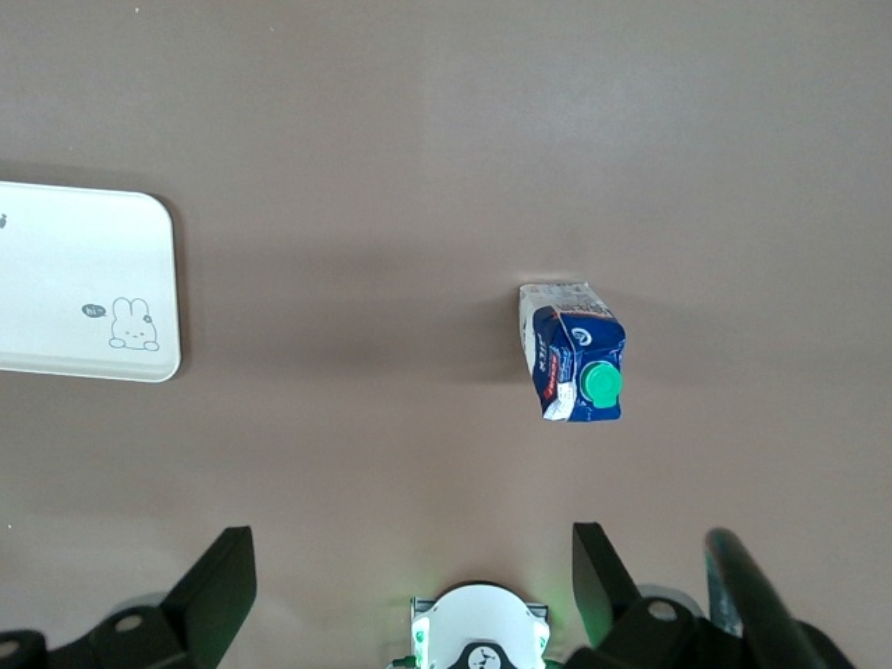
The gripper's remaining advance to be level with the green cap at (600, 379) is 25.3 centimetres.
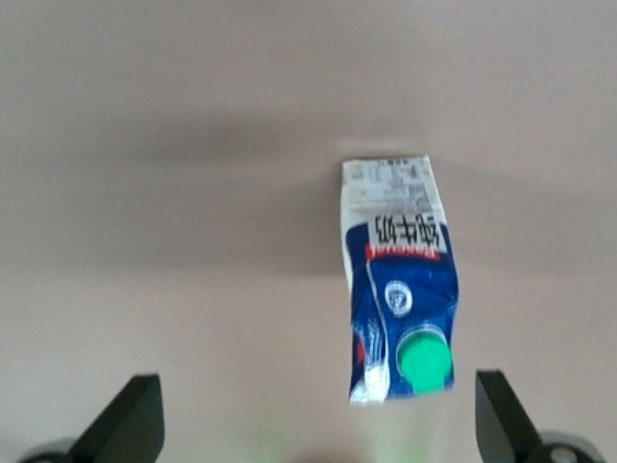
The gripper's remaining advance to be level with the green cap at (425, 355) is 12.5 centimetres.
